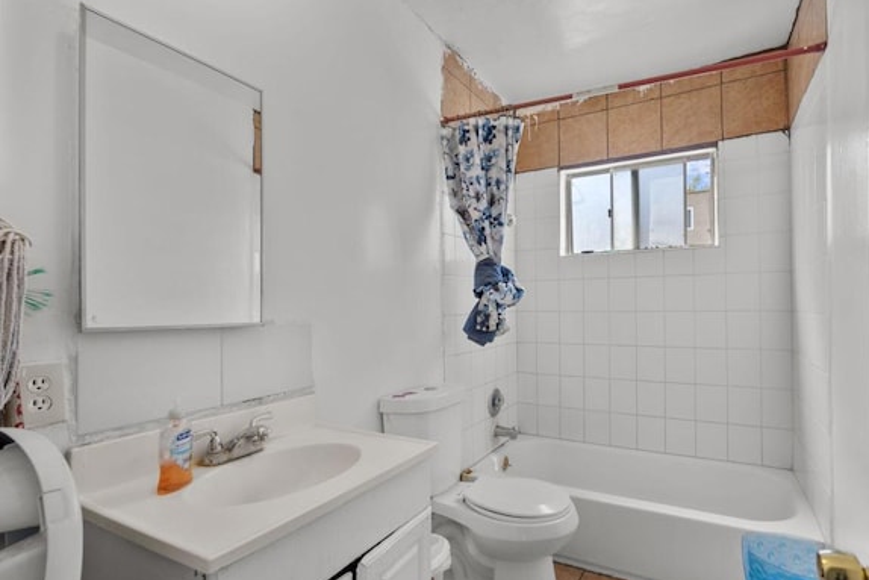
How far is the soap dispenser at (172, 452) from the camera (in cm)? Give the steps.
Opposite edges: (176, 409), (169, 494)
Physical span ≈ 18.6 cm
Apparent span = √((176 − 169)² + (494 − 409)²) = 85 px
Focal length ≈ 430 px
Distance = focal length × physical span / apparent span = 430 × 18.6 / 85 = 94.1 cm
